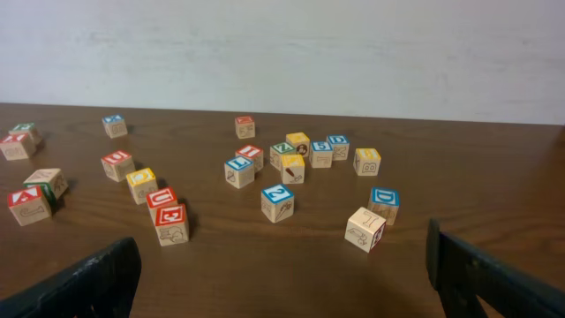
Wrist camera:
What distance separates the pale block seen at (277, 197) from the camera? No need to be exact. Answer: Approximately 13 in
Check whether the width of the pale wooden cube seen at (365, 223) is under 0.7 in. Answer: No
